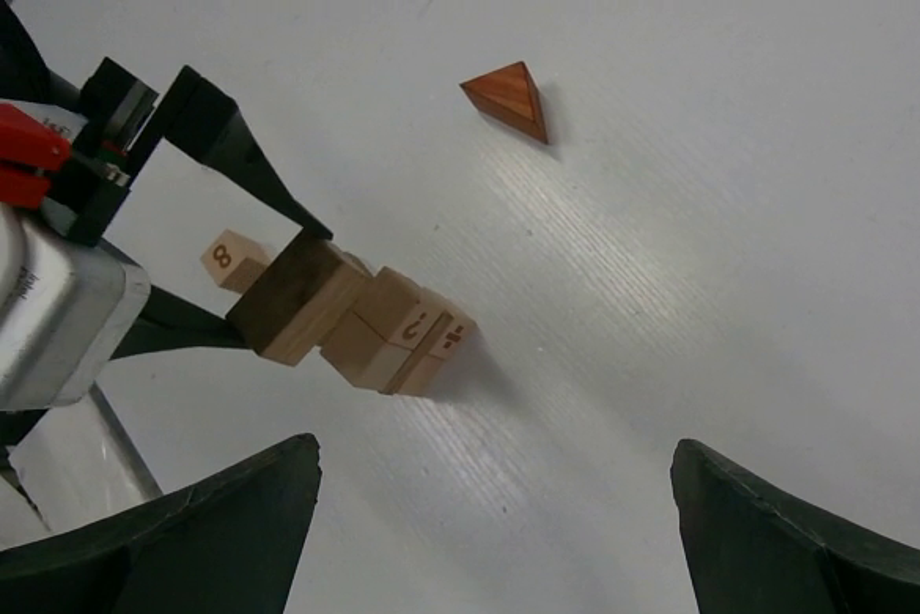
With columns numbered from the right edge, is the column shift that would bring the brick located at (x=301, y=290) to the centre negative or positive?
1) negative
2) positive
1
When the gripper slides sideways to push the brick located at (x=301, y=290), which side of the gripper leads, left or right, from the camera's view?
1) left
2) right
1
